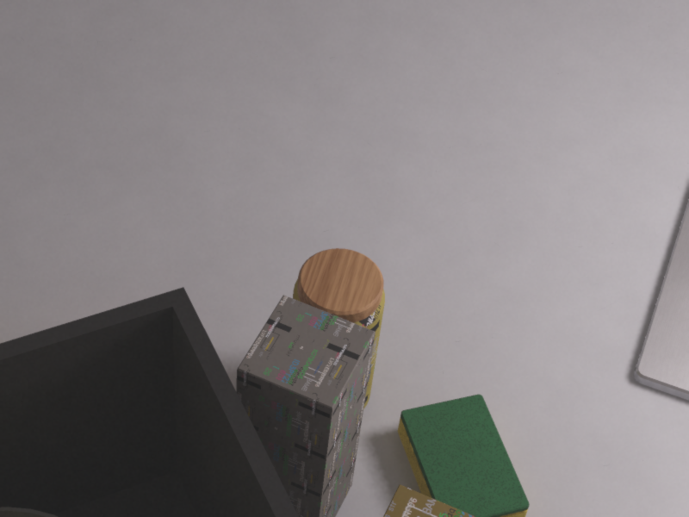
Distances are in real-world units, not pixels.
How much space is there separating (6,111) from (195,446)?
506 mm

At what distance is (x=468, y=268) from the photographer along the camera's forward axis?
1.33 meters

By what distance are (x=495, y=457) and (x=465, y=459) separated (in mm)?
25

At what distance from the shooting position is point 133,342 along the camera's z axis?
3.299 ft

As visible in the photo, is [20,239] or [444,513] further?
[20,239]

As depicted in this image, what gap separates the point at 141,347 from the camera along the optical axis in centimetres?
101.5

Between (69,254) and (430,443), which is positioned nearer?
(430,443)

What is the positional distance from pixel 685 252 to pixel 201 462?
538mm

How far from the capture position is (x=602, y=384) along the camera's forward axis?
1.25 m

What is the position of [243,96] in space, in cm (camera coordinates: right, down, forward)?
(-10.3, -16.6, 145.3)

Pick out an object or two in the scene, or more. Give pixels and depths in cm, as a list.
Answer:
- box (308, 401): 96.8 cm

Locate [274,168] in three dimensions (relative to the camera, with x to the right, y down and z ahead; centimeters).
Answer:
(-6.9, -8.8, 139.1)

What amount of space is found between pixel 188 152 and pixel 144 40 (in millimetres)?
170

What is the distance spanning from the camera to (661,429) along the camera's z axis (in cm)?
122.7

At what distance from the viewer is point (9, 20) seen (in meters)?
1.50

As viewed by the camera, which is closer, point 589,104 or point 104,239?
point 104,239

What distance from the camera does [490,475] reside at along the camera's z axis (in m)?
1.15

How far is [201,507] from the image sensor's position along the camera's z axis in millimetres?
1109
